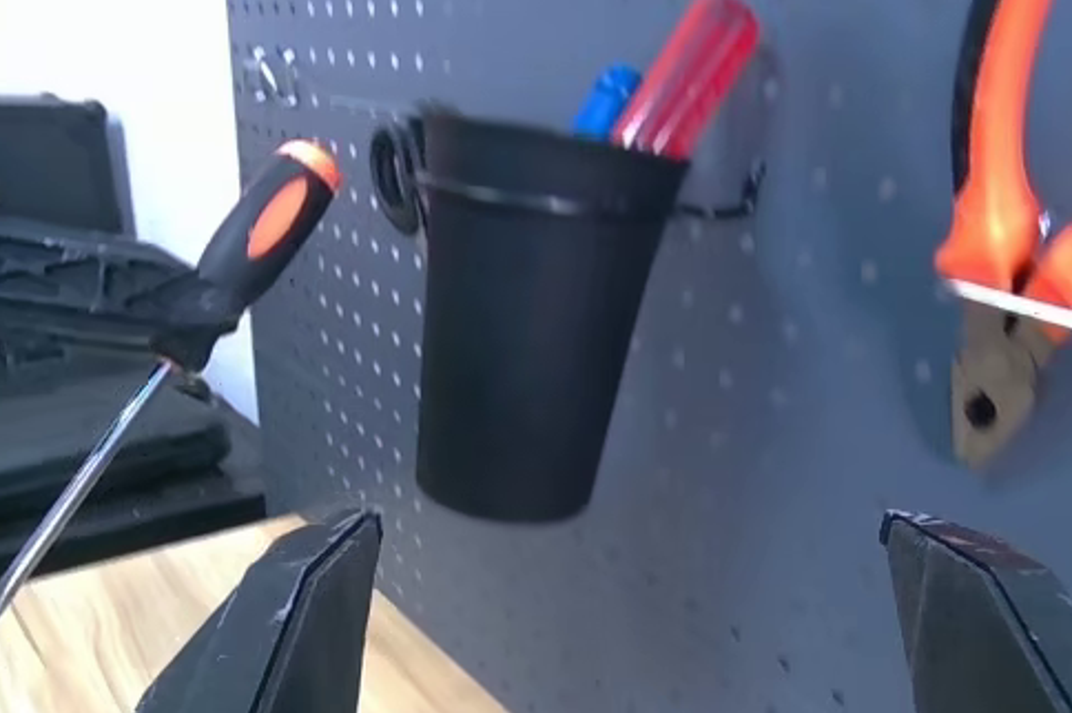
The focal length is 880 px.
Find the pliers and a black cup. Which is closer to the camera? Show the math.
Pliers: at (1033, 291), depth ≈ 20.3 cm
Black cup: at (545, 220), depth ≈ 24.1 cm
Depths: 20.3 < 24.1
Answer: pliers
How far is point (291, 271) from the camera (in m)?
0.604
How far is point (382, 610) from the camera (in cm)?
57.6
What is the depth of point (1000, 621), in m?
0.094
